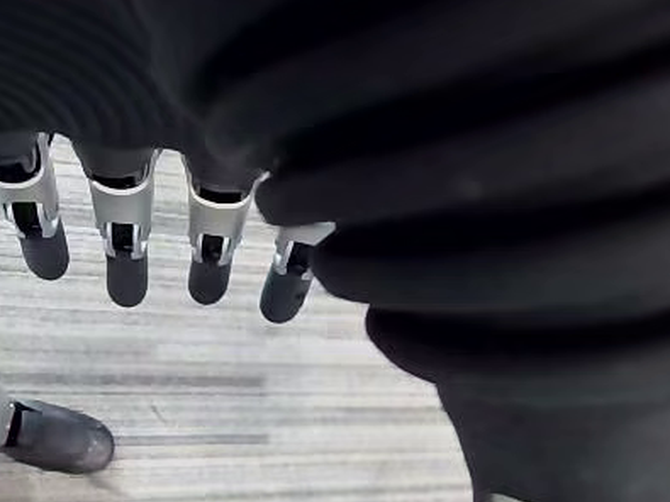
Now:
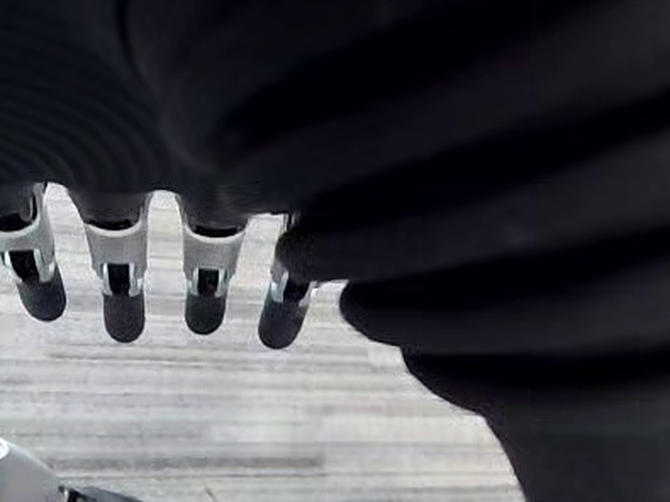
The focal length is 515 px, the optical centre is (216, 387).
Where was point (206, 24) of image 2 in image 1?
on the gripper
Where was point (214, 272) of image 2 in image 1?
moved
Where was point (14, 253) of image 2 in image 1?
moved
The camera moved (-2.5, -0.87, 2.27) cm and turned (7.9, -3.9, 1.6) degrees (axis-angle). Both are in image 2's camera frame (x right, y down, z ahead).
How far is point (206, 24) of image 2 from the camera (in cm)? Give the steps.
Match in image 1: it moves with the camera, so can't triangulate
Depth by eye ~ 5.2 cm
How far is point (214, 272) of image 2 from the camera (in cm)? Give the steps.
Match in image 1: it moved, so can't triangulate
Depth by eye ~ 18.6 cm
